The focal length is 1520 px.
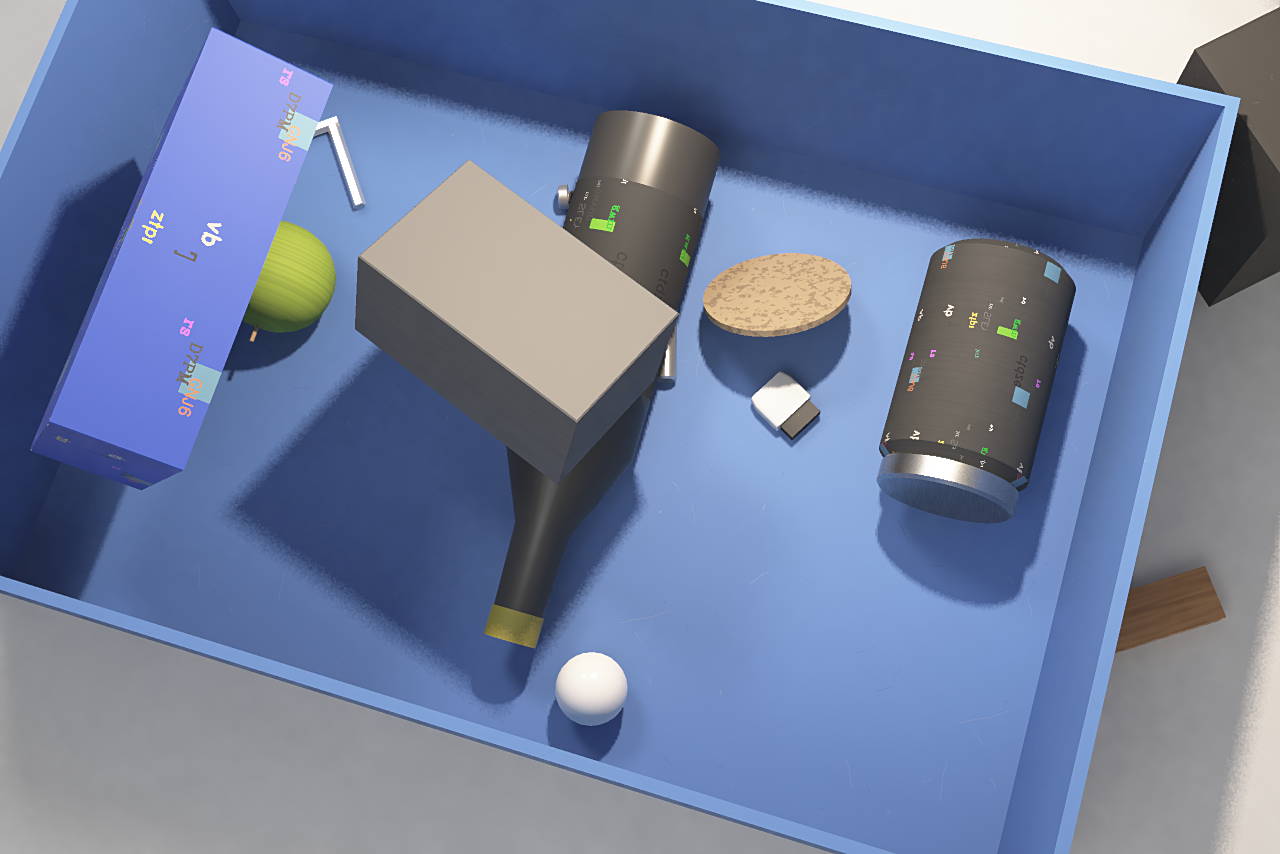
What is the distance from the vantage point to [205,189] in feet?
2.369

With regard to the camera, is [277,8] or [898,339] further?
[277,8]

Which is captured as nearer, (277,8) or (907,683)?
(907,683)

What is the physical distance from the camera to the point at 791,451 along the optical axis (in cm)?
88.5

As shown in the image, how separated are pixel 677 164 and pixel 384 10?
216 millimetres

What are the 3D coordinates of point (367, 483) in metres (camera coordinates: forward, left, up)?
(0.900, 0.162, -0.034)

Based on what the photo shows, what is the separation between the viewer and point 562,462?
767 millimetres

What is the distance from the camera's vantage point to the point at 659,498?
884mm

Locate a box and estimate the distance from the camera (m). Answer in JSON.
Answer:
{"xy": [183, 266], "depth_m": 0.714}

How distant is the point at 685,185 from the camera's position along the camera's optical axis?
849mm

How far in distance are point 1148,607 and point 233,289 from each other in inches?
20.16

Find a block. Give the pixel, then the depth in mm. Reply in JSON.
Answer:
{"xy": [1168, 608], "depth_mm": 831}

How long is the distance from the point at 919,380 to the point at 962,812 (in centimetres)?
23.6

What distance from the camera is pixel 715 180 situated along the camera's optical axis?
3.065 ft

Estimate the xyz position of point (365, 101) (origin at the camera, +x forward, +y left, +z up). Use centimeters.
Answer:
(96.8, 17.5, 20.8)

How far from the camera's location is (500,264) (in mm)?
764

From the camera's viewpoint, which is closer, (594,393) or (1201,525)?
(594,393)

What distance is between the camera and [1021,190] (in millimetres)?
891

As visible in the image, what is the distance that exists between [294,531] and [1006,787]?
1.414 feet
